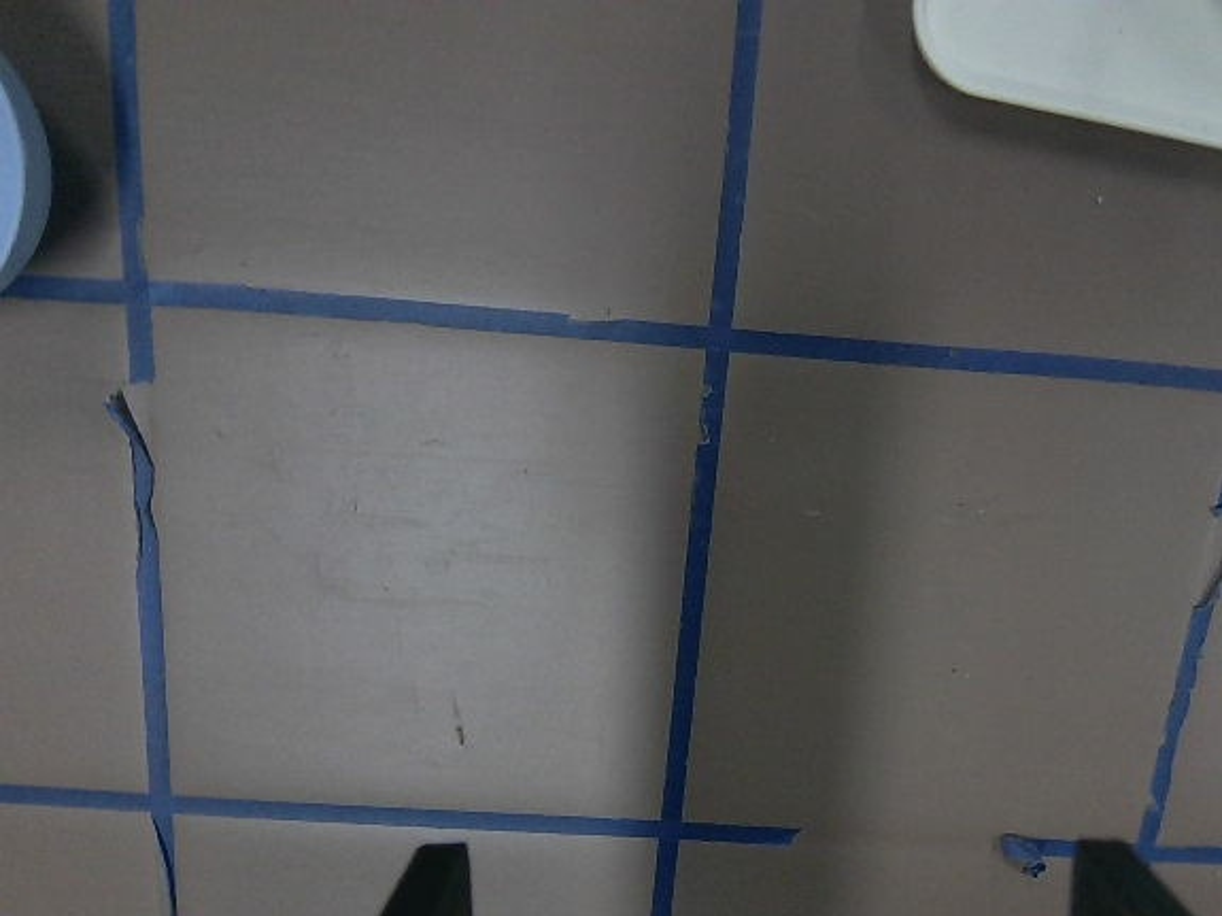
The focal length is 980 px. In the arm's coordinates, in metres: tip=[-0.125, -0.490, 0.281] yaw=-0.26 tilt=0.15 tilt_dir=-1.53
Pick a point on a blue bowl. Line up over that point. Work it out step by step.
Blue bowl: at (26, 164)
Spot straight below the gripper: (684, 481)
Offset right in the image: about -0.238 m
Offset up in the image: about 0.132 m
Image right, in the arm's axes = (cos(yaw), sin(yaw)) = (cos(-0.26), sin(-0.26)) = (0.966, -0.257)
Image up, in the arm's axes = (-sin(yaw), cos(yaw)) = (0.257, 0.966)
Move = offset right * image right + offset up * image up = -0.238 * (0.966, -0.257) + 0.132 * (0.257, 0.966) = (-0.196, 0.189) m
New position = tip + move = (-0.125, -0.490) + (-0.196, 0.189) = (-0.321, -0.301) m
Length of the move = sqrt((-0.196)^2 + 0.189^2) = 0.272 m
Lined up before the move (within 0.02 m)? 0.272 >= 0.02, so no
